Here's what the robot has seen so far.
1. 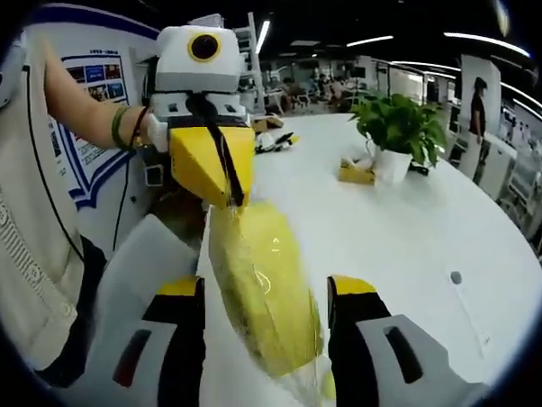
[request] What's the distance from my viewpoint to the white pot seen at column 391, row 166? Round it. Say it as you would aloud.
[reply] Fifty-six centimetres
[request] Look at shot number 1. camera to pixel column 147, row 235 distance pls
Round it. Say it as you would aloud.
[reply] Thirty-four centimetres
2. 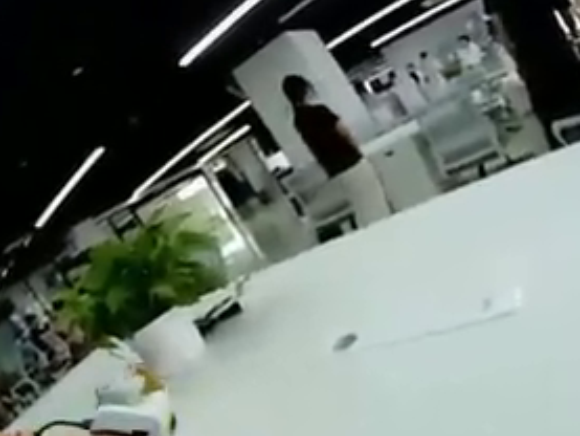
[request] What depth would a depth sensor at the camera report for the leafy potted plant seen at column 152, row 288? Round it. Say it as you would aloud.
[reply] Eighty-four centimetres
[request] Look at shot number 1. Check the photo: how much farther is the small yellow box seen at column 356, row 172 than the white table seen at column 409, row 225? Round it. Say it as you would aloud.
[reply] Seventeen centimetres
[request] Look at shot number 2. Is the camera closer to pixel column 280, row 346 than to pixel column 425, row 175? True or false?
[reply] True
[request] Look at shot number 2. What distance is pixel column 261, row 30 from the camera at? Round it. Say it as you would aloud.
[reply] Five hundred sixty-five centimetres
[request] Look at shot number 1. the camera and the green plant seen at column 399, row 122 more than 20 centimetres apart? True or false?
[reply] True
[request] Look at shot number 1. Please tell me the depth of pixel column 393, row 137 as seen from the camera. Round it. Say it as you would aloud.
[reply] Forty-four centimetres
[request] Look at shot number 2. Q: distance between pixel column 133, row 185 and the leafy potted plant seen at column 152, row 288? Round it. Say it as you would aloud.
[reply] Five hundred fifty-four centimetres
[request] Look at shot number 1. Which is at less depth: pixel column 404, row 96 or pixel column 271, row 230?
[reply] Pixel column 271, row 230
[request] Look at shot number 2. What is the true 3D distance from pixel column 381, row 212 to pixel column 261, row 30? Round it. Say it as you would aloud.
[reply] Three hundred fifty-nine centimetres
